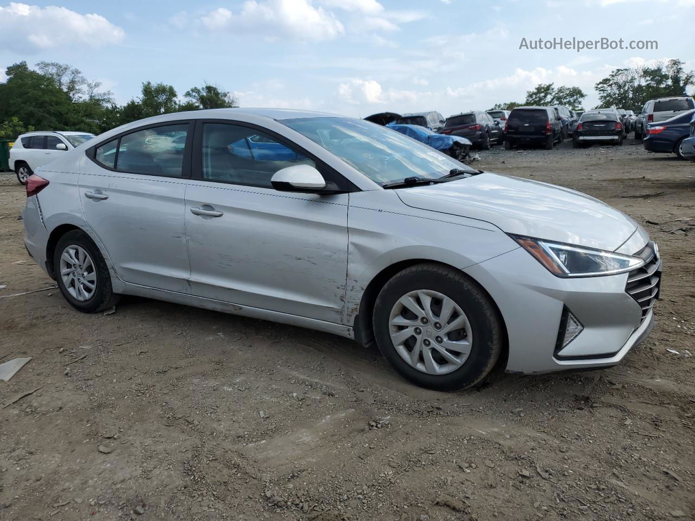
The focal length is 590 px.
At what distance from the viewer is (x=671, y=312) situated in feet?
14.2

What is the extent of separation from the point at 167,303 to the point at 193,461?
2571 mm

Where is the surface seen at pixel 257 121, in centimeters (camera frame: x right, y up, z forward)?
(-60, 92, 388)

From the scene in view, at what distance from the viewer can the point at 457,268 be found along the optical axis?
9.88ft

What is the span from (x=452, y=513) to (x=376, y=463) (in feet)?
1.49

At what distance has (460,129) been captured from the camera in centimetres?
2425

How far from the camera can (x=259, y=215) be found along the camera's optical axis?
364 centimetres

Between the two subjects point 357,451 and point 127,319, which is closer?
point 357,451

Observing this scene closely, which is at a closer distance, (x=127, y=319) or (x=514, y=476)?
(x=514, y=476)

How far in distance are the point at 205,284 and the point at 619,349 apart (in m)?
2.56

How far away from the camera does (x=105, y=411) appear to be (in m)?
3.21

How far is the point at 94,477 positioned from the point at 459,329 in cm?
188

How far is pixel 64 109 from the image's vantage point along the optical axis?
4903 centimetres

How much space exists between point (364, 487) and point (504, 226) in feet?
4.71

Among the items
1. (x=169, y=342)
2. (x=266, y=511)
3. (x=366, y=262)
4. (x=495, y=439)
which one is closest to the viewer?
(x=266, y=511)

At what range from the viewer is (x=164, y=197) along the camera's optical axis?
13.4 ft

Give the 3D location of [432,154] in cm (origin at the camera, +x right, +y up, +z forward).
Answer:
(63, 79, 435)

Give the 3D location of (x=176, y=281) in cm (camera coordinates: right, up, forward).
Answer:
(-121, -15, 413)

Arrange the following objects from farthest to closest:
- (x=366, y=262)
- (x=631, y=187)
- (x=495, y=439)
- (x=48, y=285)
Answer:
1. (x=631, y=187)
2. (x=48, y=285)
3. (x=366, y=262)
4. (x=495, y=439)

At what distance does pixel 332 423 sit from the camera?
9.89 feet

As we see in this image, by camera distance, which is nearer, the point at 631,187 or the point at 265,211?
the point at 265,211

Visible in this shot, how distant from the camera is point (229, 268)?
3809 mm

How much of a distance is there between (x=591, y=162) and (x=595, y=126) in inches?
262
